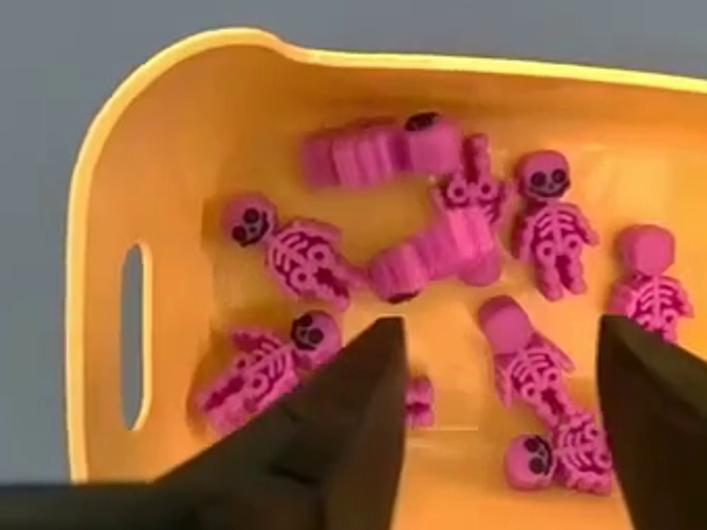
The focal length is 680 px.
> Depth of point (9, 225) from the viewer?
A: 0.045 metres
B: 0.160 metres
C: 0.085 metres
B
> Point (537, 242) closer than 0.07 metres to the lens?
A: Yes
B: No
B
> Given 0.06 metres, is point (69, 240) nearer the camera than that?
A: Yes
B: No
B
